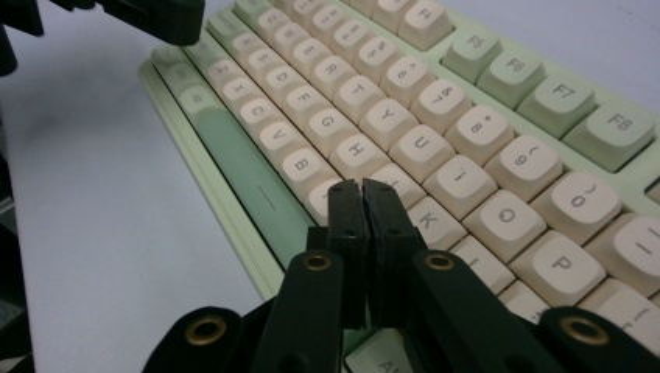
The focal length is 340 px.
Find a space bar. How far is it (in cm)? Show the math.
Position in the image: (280, 218)
Edges: (236, 196), (274, 171)
Apparent span = sqrt((274 - 236)^2 + (196 - 171)^2) = 45 px
Real span: about 1.7 cm
Depth = focal length * real span / apparent span = 340 * 1.7 / 45 = 12.8 cm
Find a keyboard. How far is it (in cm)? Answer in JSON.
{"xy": [324, 90], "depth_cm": 15.1}
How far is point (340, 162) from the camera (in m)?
0.13
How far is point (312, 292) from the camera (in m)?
0.06
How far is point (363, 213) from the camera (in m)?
0.08
